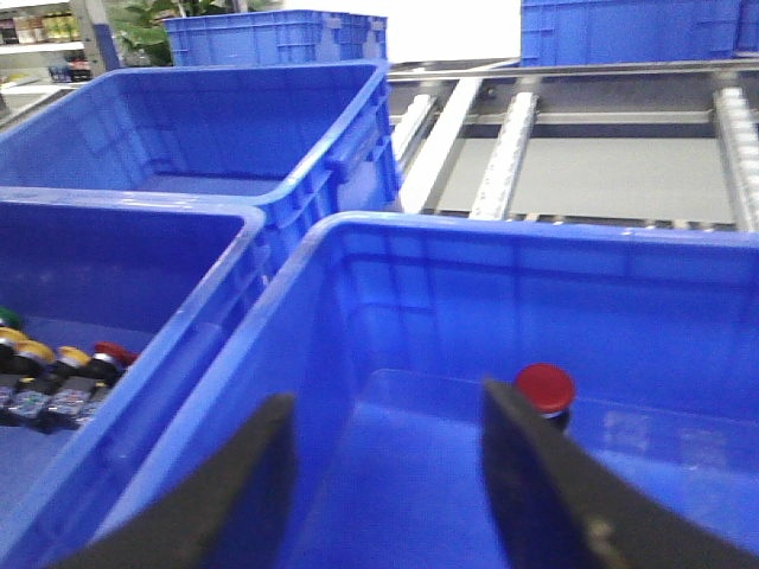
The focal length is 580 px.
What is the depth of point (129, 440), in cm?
32.1
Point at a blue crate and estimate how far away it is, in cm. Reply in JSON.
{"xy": [383, 323], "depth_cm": 48.3}
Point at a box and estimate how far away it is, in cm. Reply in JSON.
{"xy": [565, 32], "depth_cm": 129.7}
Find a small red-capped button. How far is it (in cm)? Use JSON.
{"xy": [543, 384], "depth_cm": 38.9}
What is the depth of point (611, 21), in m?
1.26
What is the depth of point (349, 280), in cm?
45.5
